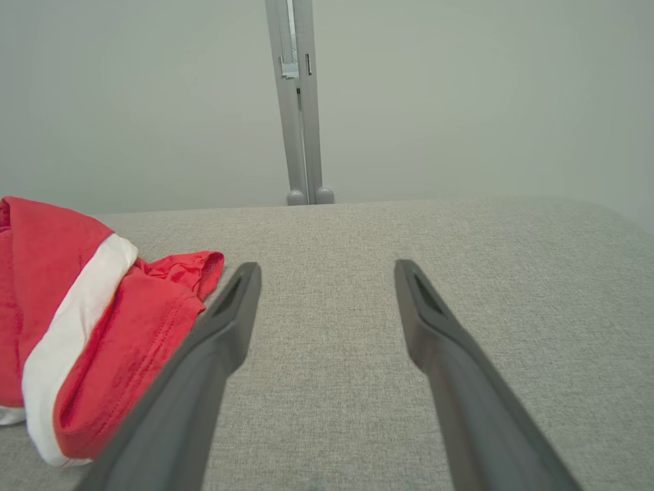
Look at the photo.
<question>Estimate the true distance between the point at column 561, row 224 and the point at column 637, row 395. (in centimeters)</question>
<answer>19.8 centimeters.</answer>
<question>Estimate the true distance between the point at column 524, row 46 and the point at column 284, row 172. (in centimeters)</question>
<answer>47.3 centimeters.</answer>
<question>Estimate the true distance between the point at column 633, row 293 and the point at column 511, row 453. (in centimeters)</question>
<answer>30.0 centimeters.</answer>
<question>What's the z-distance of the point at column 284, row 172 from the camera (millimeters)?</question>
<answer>672 millimeters.</answer>
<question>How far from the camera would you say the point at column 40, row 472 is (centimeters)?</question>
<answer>16.7 centimeters.</answer>
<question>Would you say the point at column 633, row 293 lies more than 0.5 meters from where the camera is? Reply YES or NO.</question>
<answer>NO.</answer>
